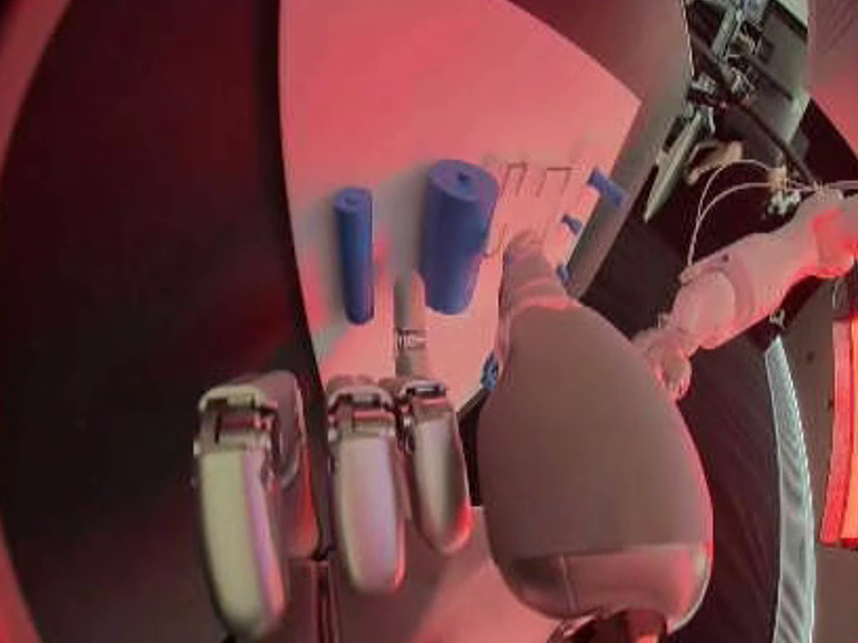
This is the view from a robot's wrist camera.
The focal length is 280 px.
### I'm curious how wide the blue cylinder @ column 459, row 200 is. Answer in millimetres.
30 millimetres

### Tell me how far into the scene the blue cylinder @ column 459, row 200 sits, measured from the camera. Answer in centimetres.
11.0 centimetres

